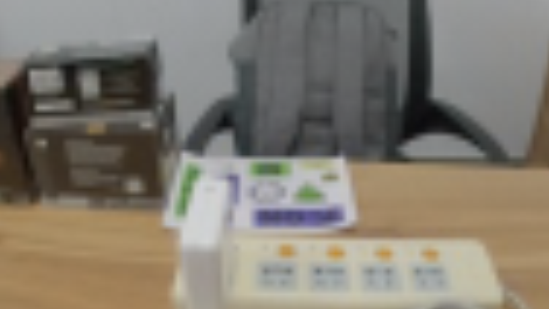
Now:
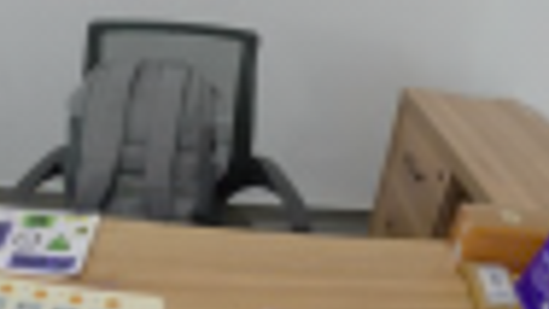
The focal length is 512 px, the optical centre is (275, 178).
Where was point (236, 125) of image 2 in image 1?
[411, 68]
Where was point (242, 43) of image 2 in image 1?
out of view
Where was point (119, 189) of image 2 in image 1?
[305, 139]
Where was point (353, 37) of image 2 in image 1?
out of view
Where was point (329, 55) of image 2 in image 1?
out of view
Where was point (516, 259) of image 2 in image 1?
out of view
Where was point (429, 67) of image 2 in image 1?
out of view
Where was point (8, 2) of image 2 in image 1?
out of view
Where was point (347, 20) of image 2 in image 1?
out of view
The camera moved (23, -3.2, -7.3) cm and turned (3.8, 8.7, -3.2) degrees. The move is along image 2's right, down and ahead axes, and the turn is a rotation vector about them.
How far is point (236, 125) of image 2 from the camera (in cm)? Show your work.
Same point in image 1: (411, 68)
Lens distortion: too large to triangulate
Estimated depth ≈ 119.1 cm
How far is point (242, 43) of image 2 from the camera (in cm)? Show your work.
Same point in image 1: out of view, so can't triangulate
Estimated depth ≈ 117.2 cm
